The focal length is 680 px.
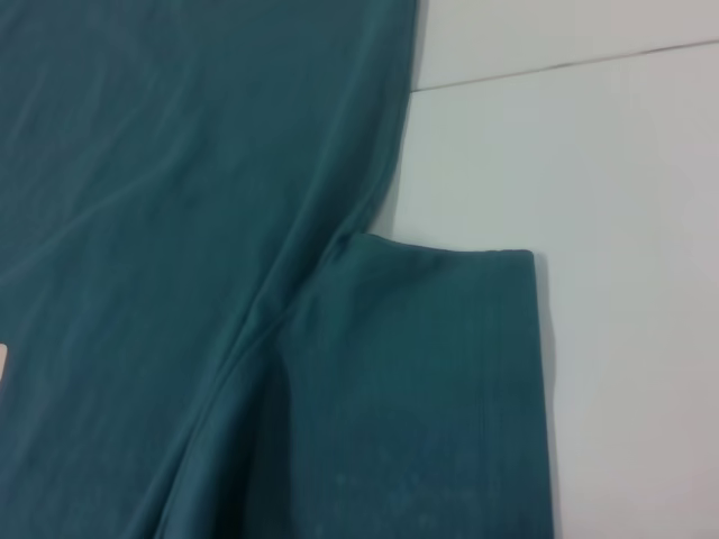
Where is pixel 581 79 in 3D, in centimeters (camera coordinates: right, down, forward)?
(10.1, -9.0, 32.1)

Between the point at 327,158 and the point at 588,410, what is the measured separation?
0.169 meters

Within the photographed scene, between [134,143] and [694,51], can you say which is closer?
[694,51]

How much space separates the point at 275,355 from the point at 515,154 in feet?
0.452

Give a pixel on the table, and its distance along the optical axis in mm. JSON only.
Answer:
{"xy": [607, 170], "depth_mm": 287}

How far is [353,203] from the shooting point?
12.00 inches

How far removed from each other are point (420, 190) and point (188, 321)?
0.117 m

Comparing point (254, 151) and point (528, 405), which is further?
point (254, 151)

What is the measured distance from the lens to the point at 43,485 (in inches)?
10.32

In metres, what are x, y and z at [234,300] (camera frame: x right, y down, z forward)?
(-0.056, 0.012, 0.291)

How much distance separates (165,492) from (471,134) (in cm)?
20.0

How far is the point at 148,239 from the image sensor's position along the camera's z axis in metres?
0.328

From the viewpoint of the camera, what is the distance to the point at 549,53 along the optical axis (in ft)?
1.104

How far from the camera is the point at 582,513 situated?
214 mm

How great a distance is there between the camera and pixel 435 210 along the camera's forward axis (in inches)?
11.71

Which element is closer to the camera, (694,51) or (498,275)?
(498,275)

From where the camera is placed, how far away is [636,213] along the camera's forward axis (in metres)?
0.272

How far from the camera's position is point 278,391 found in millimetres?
259
